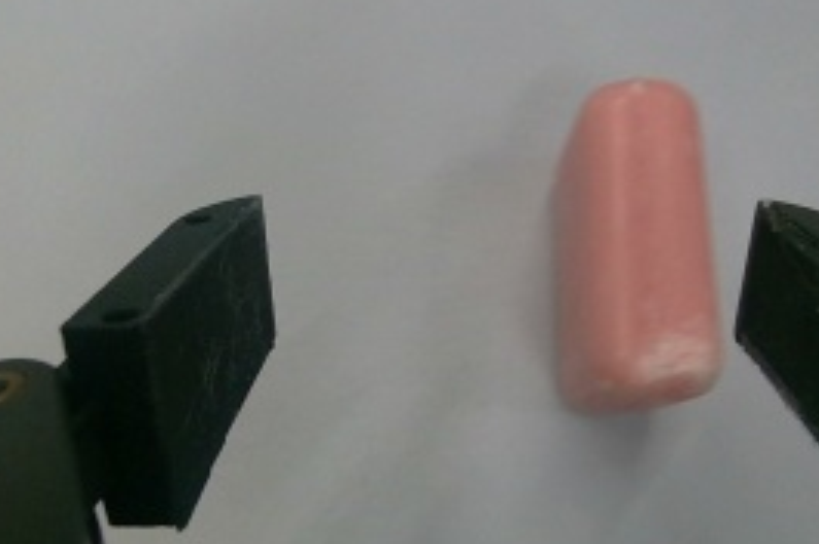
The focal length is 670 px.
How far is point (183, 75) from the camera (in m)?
0.221
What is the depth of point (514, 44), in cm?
22.7
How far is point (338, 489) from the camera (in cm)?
18.2
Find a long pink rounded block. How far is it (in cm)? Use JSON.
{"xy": [638, 301], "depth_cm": 14.6}
